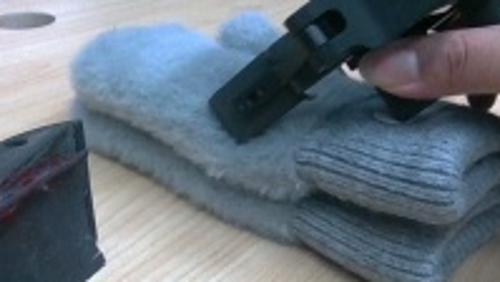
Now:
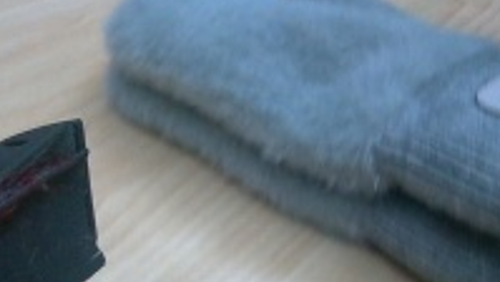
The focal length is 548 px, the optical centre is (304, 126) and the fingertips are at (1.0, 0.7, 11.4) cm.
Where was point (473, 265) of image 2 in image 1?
[378, 247]
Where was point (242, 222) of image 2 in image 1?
[188, 228]
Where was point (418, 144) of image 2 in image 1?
[328, 147]
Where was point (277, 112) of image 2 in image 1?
[220, 136]
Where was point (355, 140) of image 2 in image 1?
[280, 150]
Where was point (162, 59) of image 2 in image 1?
[123, 91]
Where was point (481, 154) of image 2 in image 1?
[374, 146]
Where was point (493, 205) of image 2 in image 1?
[383, 182]
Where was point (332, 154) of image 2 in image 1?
[262, 164]
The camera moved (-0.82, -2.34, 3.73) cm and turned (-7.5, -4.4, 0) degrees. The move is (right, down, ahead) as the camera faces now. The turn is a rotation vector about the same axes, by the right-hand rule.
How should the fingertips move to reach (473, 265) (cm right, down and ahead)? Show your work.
In image 1: (378, 247)
Lens distortion: small
Corrected for the turn = (378, 247) rotated by (7.5, 4.4, 0) degrees = (420, 175)
Shift in y = 175 - 265 = -90 px
Pixels from centre = 175 - 126 = 49 px
Depth = (focal length × move down - pixels from centre × move ahead) / shift = (548 × (-2.34) - 49 × 3.73) / (-90) = (-1282.32 - 182.77) / (-90) = -1465.09 / (-90) = 16.3 cm
Right of the camera = (x - centre x) × depth / focal length = (473 - 304) × 16.3 / 548 = 5.0 cm
Down from the camera = (y - centre y) × depth / focal length = (265 - 126) × 16.3 / 548 = 4.1 cm
From the fingertips = (right, down, depth) - fingertips = (5.0, 4.1, 16.3) - (1.0, 0.7, 11.4) = (4.0, 3.4, 4.9) cm
If I closed now, would that point be between the fingertips? no
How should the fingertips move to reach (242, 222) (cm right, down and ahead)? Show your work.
In image 1: (188, 228)
Lens distortion: small
Corrected for the turn = (188, 228) rotated by (7.5, 4.4, 0) degrees = (233, 154)
Shift in y = 154 - 222 = -68 px
Pixels from centre = 154 - 126 = 28 px
Depth = (focal length × move down - pixels from centre × move ahead) / shift = (548 × (-2.34) - 28 × 3.73) / (-68) = (-1282.32 - 104.44) / (-68) = -1386.76 / (-68) = 20.4 cm
Right of the camera = (x - centre x) × depth / focal length = (242 - 304) × 20.4 / 548 = -2.3 cm
Down from the camera = (y - centre y) × depth / focal length = (222 - 126) × 20.4 / 548 = 3.6 cm
From the fingertips = (right, down, depth) - fingertips = (-2.3, 3.6, 20.4) - (1.0, 0.7, 11.4) = (-3.3, 2.9, 9.0) cm
If I closed now, would that point be between the fingertips? no
